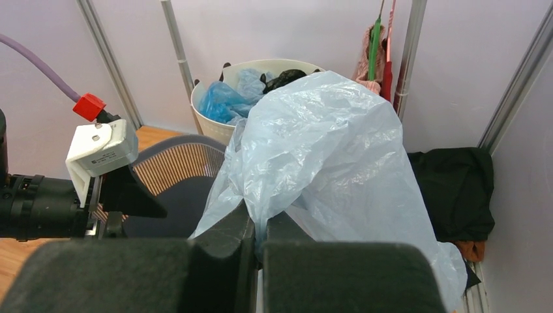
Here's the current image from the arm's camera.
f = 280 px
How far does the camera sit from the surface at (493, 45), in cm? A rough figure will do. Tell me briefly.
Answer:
Roughly 59 centimetres from the viewpoint.
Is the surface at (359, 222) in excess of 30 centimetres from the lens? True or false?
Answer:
false
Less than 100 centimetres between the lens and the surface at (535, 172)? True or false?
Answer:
true
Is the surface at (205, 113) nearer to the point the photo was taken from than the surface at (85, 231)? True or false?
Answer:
false
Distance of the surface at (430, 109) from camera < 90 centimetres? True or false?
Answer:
true
